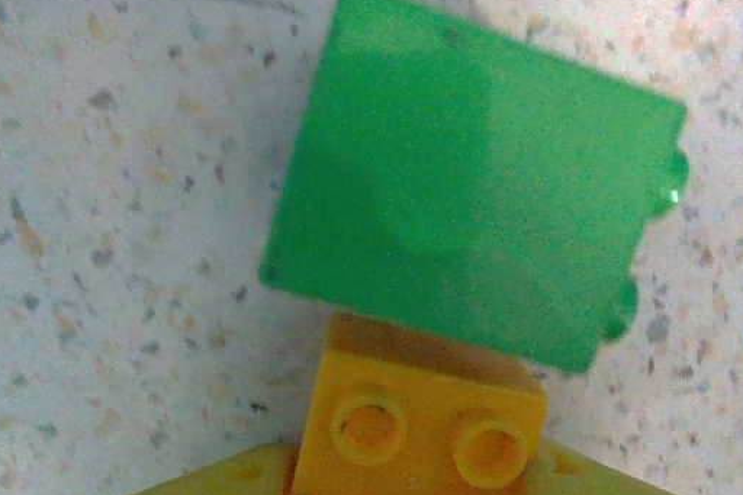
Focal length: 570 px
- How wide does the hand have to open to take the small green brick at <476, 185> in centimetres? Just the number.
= 4
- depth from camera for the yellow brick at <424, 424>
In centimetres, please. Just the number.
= 7
